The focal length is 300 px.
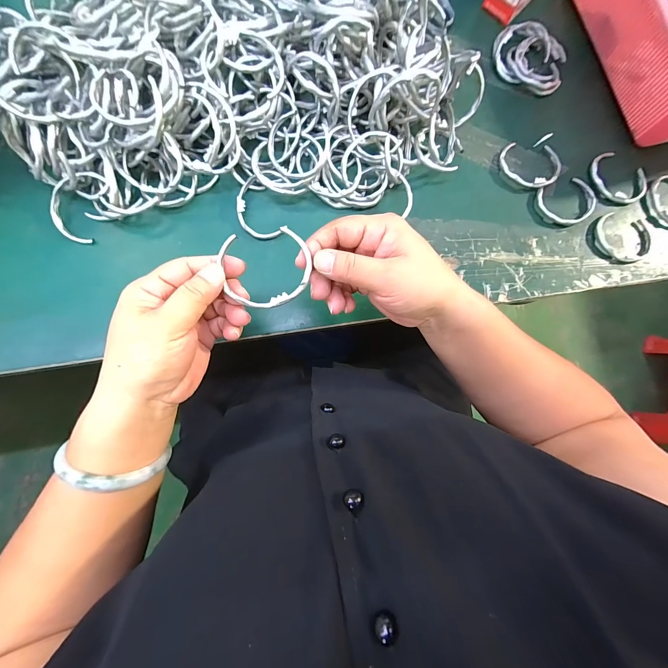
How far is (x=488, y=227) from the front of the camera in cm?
32.3

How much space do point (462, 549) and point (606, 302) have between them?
1529mm

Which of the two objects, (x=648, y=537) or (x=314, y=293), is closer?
(x=648, y=537)

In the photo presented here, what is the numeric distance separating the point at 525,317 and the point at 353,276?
115.5 cm

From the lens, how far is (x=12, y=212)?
28.7cm

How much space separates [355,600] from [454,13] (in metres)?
0.563

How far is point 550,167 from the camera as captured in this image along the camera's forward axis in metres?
0.334

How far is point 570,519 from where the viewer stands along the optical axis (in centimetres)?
14.7

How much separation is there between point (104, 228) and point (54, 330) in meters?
0.107

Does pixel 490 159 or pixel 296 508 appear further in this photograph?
pixel 490 159

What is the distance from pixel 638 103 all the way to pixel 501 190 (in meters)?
0.178

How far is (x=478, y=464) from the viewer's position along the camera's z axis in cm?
17.4

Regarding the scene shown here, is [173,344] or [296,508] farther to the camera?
[173,344]

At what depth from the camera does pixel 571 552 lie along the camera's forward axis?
0.134 metres

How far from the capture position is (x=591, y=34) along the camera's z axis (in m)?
0.351

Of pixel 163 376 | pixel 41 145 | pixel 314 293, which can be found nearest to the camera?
pixel 163 376

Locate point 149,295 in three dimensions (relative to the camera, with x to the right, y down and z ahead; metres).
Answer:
(-0.123, -0.026, 0.198)

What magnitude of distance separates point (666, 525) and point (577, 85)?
0.456 m

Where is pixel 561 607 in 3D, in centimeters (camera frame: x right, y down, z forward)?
(9.0, 10.8, 11.8)

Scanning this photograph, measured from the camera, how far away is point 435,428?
20.2cm

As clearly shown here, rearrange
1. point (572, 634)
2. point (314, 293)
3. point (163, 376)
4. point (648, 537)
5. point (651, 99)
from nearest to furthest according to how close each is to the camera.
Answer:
point (572, 634) < point (648, 537) < point (163, 376) < point (314, 293) < point (651, 99)

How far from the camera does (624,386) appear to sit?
43.38 inches

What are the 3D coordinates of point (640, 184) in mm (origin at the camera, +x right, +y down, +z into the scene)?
(350, -171, 340)
